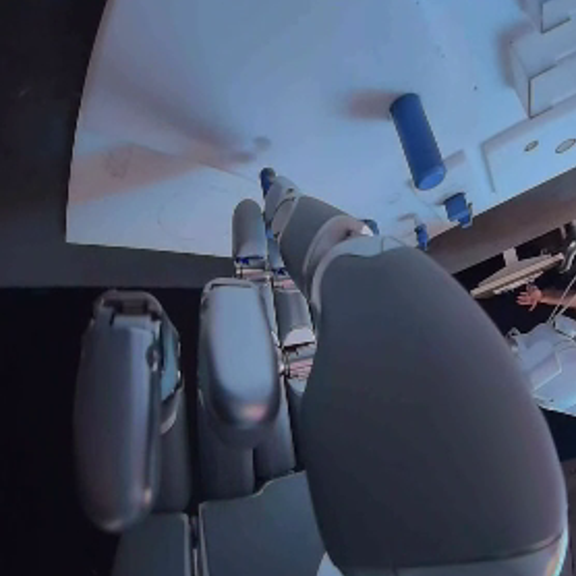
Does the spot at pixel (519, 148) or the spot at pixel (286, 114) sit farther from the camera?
the spot at pixel (519, 148)
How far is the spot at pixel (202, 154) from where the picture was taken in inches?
5.6 in
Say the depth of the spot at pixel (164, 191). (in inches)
6.6 in
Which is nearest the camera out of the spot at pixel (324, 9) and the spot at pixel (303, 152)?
the spot at pixel (324, 9)
